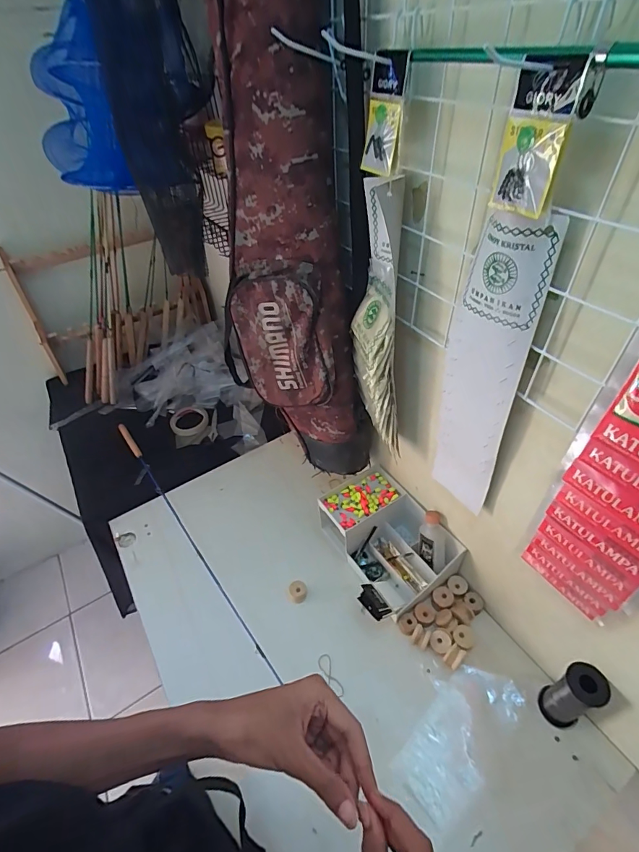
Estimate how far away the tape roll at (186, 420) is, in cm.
104.4
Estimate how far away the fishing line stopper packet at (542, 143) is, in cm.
30.4
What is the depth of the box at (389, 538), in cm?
74.6
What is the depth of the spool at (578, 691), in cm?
55.5
